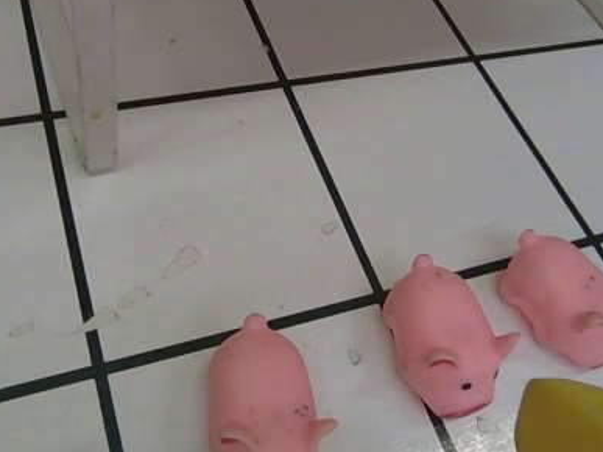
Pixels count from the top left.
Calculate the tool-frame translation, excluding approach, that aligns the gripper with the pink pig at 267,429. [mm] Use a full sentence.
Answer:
The alignment correction needed for the pink pig at 267,429 in the tool frame is 8 millimetres to the right and 59 millimetres down.
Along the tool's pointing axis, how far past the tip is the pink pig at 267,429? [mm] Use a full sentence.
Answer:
The approach-axis offset between the TCP and the pink pig at 267,429 is 49 millimetres.
